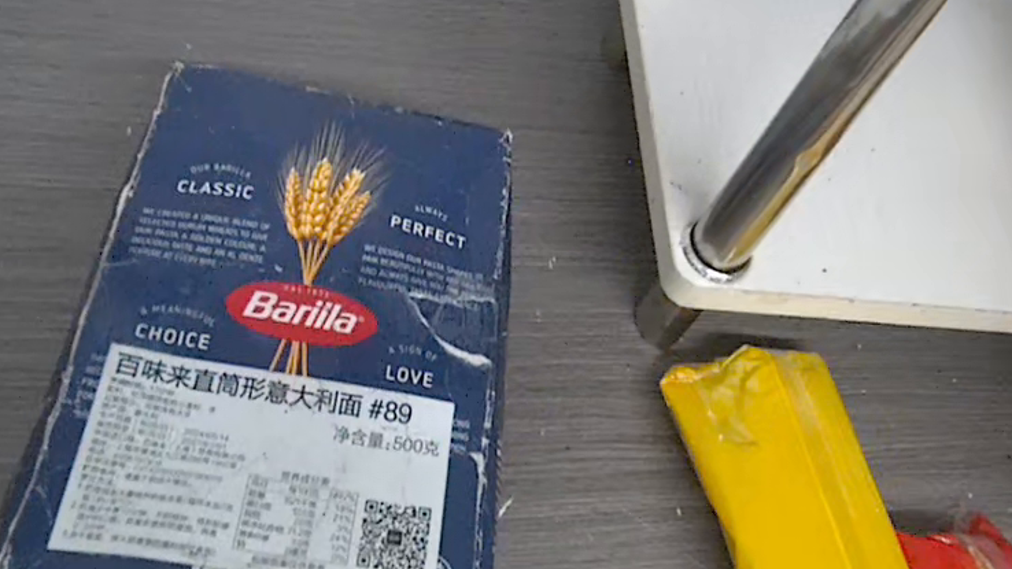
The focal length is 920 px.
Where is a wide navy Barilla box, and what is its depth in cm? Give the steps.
Position in the image: (250, 502)
Edges: (69, 347), (495, 443)
Apparent size = sqrt((495 - 69)^2 + (443 - 347)^2) = 437 px
Physical size: about 14.3 cm
Depth = focal length * physical size / apparent size = 920 * 14.3 / 437 = 30.1 cm
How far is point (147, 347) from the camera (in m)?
0.31
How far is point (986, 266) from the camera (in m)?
0.42
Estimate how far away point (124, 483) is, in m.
0.28
